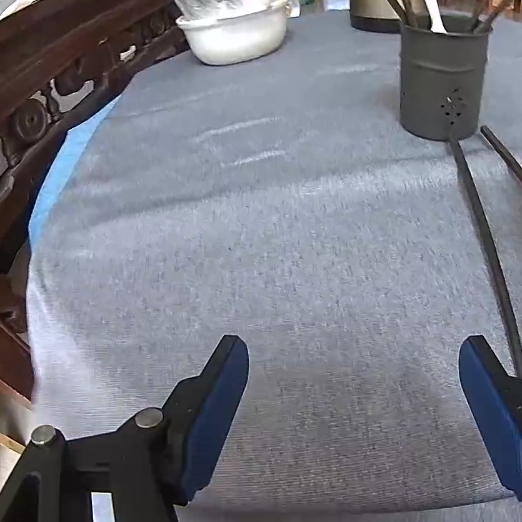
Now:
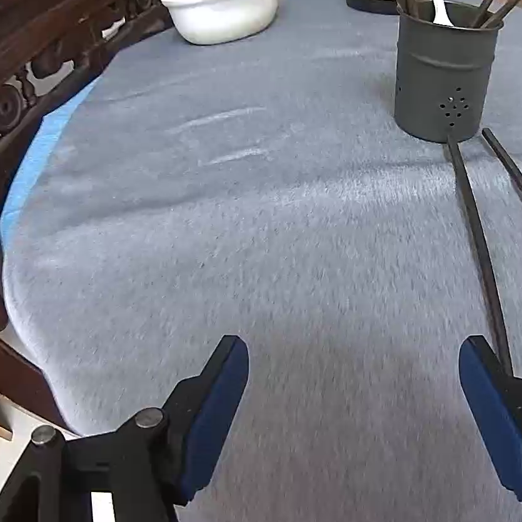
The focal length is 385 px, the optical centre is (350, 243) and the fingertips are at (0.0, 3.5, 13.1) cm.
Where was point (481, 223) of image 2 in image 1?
[482, 205]
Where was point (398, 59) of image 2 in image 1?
[401, 68]
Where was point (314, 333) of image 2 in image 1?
[334, 302]
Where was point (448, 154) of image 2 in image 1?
[450, 149]
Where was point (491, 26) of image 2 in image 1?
[482, 31]
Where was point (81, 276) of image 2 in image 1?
[112, 264]
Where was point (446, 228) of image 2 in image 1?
[451, 210]
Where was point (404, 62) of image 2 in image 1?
[406, 69]
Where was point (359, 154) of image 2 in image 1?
[369, 152]
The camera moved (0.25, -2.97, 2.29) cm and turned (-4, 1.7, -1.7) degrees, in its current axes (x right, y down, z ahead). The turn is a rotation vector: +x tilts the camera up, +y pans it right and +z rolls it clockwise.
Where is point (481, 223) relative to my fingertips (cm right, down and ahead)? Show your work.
Same point in image 1: (482, 205)
Lens distortion: small
Corrected for the turn = (482, 205) rotated by (4, -1.7, 1.7) degrees = (472, 182)
Disparity in y = 182 - 223 = -41 px
Pixels from centre = 182 - 243 = -61 px
Depth = (focal length · move down - pixels from centre · move ahead) / disparity = (385 · (-2.97) - (-61) · 2.29) / (-41) = (-1143.45 - (-139.69)) / (-41) = -1003.76 / (-41) = 24.5 cm
Right of the camera ≈ 8.6 cm
Down from the camera ≈ -1.3 cm
From the fingertips = (right, down, depth) - fingertips = (8.6, -1.3, 24.5) - (0.0, 3.5, 13.1) = (8.6, -4.8, 11.4) cm
Between the fingers? no
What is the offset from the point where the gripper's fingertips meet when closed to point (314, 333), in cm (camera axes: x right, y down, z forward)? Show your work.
Same point in image 1: (334, 302)
Lens distortion: small
Corrected for the turn = (334, 302) rotated by (4, -1.7, 1.7) degrees = (321, 274)
Disparity in y = 274 - 333 = -59 px
Pixels from centre = 274 - 243 = 31 px
Depth = (focal length · move down - pixels from centre · move ahead) / disparity = (385 · (-2.97) - 31 · 2.29) / (-59) = (-1143.45 - 70.99) / (-59) = -1214.44 / (-59) = 20.6 cm
Right of the camera = (x - centre x) · depth / focal length = (314 - 350) · 20.6 / 385 = -1.9 cm
Down from the camera = (y - centre y) · depth / focal length = (333 - 243) · 20.6 / 385 = 4.8 cm
From the fingertips = (right, down, depth) - fingertips = (-1.9, 4.8, 20.6) - (0.0, 3.5, 13.1) = (-1.9, 1.3, 7.5) cm
Between the fingers? no
